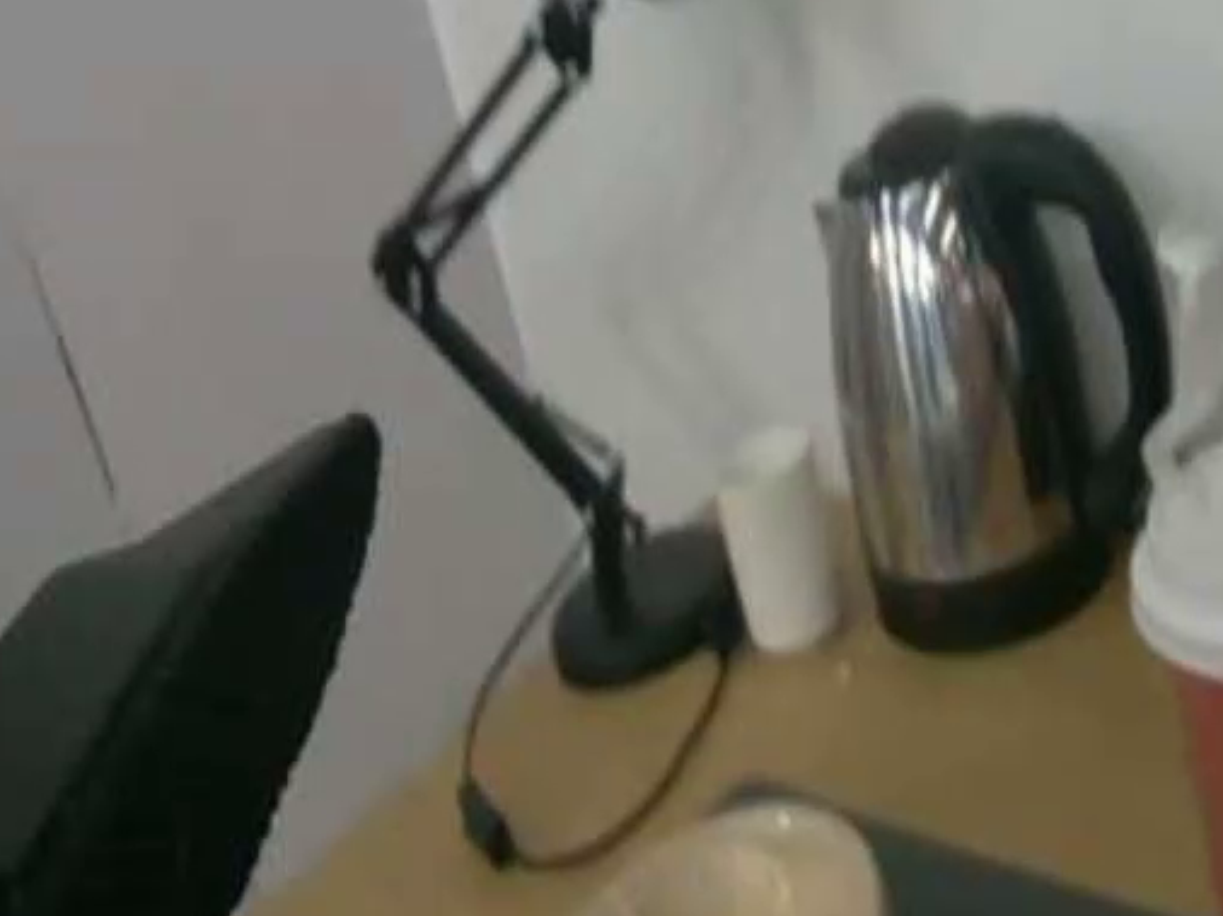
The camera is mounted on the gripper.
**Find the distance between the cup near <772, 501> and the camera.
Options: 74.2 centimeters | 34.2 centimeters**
74.2 centimeters

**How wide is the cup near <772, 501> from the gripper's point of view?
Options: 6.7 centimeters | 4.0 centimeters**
6.7 centimeters

